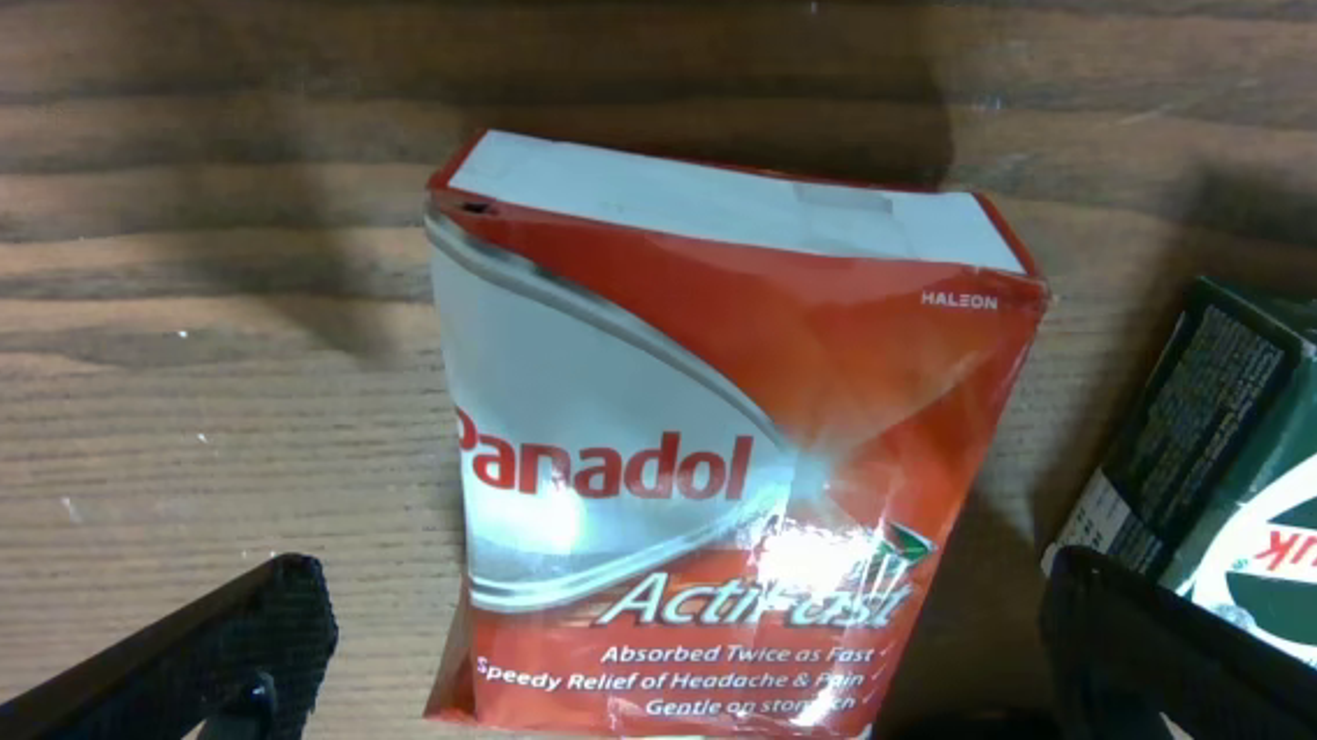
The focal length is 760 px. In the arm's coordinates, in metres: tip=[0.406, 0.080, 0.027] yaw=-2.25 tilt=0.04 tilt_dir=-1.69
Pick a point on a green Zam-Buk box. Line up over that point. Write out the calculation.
Green Zam-Buk box: pixel (1243, 499)
Where the gripper would land: (661, 590)
Gap right in the image ≈ 0.084 m
Gap up in the image ≈ 0.004 m
Image right, in the arm's axes = (cos(yaw), sin(yaw)) = (cos(-2.25), sin(-2.25)) = (-0.628, -0.778)
Image up, in the arm's axes = (-sin(yaw), cos(yaw)) = (0.778, -0.628)
Move = gap right × image right + gap up × image up = 0.084 × (-0.628, -0.778) + 0.004 × (0.778, -0.628) = (-0.050, -0.068) m
New position = tip + move = (0.406, 0.080) + (-0.050, -0.068) = (0.356, 0.012) m
Distance to move = √((-0.050)² + (-0.068)²) = 0.084 m
Lined up to begin with (within 0.02 m)? 0.084 ≥ 0.02, so no
